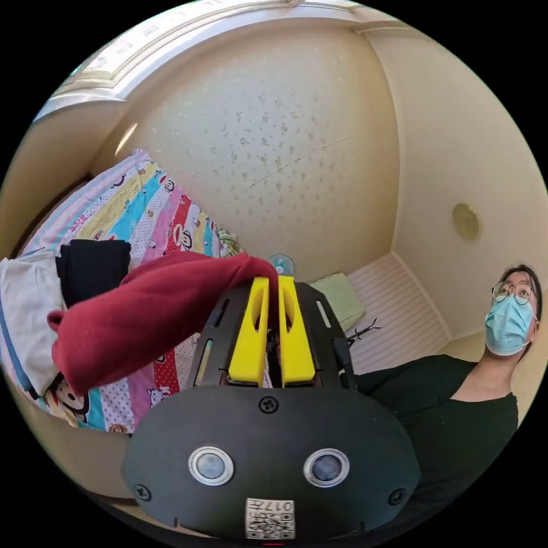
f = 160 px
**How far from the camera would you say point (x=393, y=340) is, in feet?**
7.1

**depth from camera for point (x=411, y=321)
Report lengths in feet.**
7.1

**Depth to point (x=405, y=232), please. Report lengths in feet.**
6.9

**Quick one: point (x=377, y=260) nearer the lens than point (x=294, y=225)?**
no

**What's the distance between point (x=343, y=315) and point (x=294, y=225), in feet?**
5.4

